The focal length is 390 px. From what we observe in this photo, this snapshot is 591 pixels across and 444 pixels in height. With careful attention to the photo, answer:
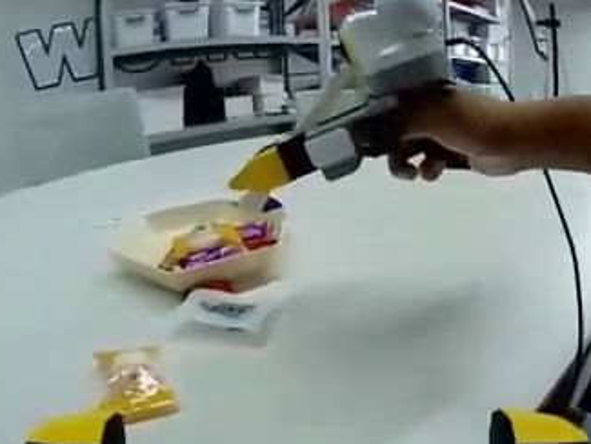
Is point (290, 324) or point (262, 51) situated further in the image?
point (262, 51)

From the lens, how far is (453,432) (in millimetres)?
191

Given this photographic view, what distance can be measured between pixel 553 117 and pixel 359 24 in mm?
156

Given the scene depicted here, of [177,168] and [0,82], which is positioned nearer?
[177,168]

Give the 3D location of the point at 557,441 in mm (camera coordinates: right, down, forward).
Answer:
(72, 59, 74)

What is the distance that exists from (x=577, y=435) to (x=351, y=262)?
0.336 m

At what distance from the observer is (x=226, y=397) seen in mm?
234

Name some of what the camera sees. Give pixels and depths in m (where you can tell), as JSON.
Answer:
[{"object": "desk", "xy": [444, 319], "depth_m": 0.300}, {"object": "yellow snack", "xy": [131, 383], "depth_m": 0.226}, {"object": "cream tray", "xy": [139, 246], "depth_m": 0.448}, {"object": "clear wrapped packet", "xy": [230, 310]}]

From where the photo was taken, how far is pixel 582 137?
22.0 centimetres

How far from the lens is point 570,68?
4.127m

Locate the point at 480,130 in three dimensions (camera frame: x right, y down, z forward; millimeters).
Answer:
(130, -67, 245)

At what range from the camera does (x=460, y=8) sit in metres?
3.259

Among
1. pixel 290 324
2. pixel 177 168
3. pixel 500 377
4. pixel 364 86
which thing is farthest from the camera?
pixel 177 168

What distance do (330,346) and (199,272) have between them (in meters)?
0.142

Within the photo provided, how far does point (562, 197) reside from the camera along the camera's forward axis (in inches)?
23.54

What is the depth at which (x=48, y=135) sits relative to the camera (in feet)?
3.622

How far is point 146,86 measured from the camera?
251.7 centimetres

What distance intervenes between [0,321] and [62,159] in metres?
0.997
